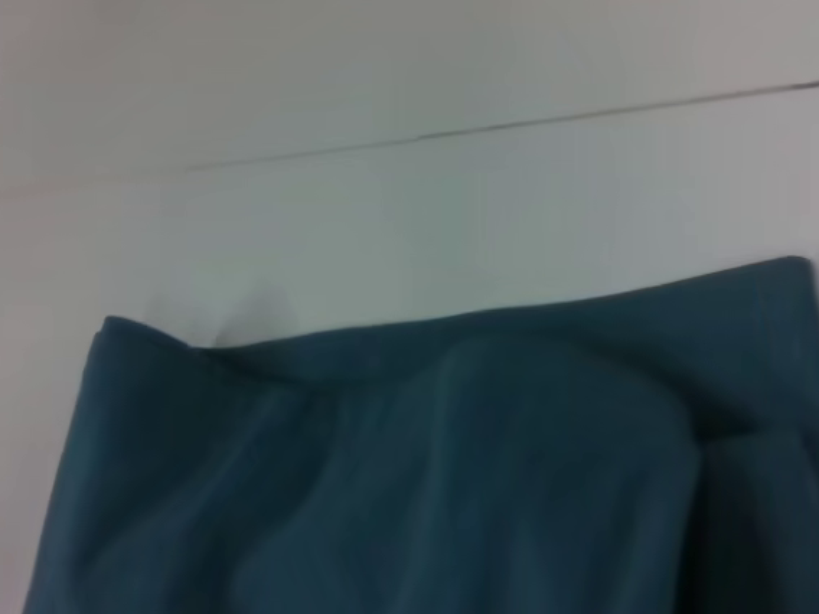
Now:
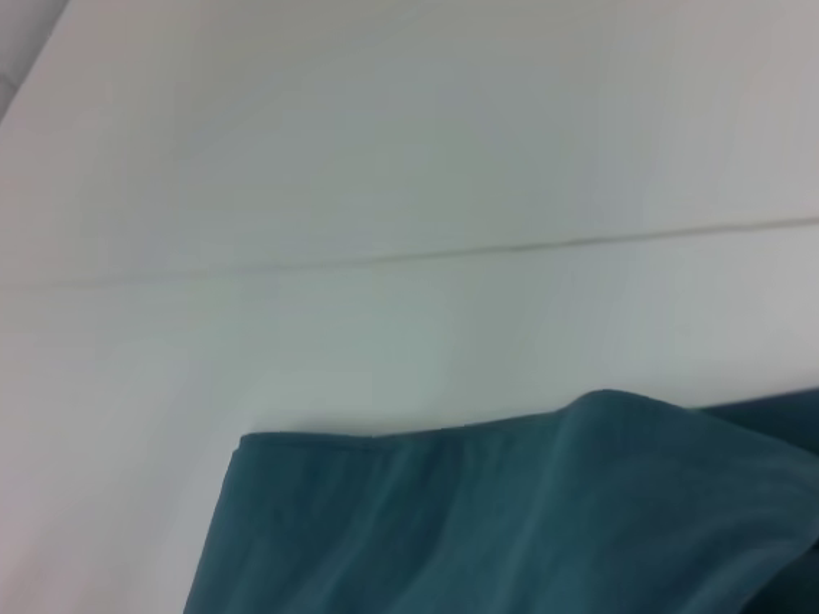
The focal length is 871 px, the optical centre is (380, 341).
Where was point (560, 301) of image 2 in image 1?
[483, 184]
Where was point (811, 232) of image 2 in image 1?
[745, 98]
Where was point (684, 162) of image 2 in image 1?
[616, 29]
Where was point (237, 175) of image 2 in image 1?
[153, 65]
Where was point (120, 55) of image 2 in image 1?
out of view
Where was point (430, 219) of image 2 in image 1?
[352, 103]
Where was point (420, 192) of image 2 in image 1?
[342, 75]
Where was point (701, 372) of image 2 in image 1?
[625, 251]
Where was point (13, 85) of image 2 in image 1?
out of view
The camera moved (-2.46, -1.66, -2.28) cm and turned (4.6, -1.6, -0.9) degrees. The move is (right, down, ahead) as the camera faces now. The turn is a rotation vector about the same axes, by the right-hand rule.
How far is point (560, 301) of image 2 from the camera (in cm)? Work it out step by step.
Same point in image 1: (483, 184)
Lens distortion: small
With the camera's turn undone = (483, 184) rotated by (-4.6, 1.6, 0.9) degrees = (508, 257)
Parallax in x = 508 - 560 = -52 px
Pixels from centre = 508 - 380 = 128 px
Depth = (focal length * move right - pixels from centre * move ahead) / parallax = (871 * (-2.46) - 128 * (-2.28)) / (-52) = (-2142.66 - (-291.84)) / (-52) = -1850.82 / (-52) = 35.6 cm
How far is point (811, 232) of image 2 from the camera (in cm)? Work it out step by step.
Same point in image 1: (745, 98)
Lens distortion: small
With the camera's turn undone = (745, 98) rotated by (-4.6, 1.6, 0.9) degrees = (770, 175)
Parallax in y = 175 - 232 = -57 px
Pixels from centre = 175 - 341 = -166 px
Depth = (focal length * move down - pixels from centre * move ahead) / parallax = (871 * (-1.66) - (-166) * (-2.28)) / (-57) = (-1445.86 - 378.48) / (-57) = -1824.34 / (-57) = 32.0 cm
